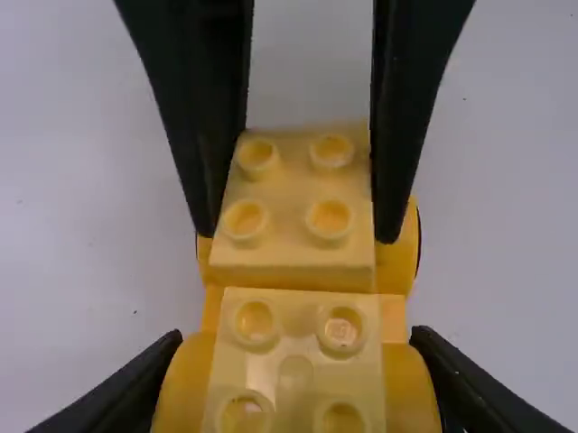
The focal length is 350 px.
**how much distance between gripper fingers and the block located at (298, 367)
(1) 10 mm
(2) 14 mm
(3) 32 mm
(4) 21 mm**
3

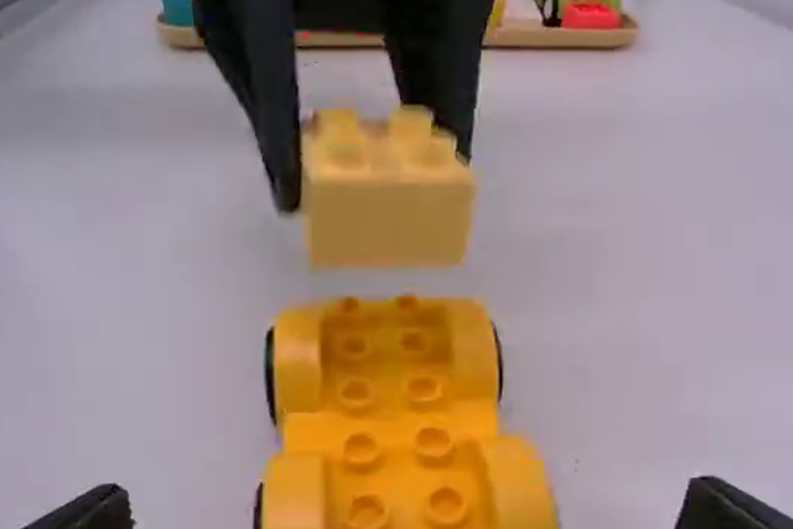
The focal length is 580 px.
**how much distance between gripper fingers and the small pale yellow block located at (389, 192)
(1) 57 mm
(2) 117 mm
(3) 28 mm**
1

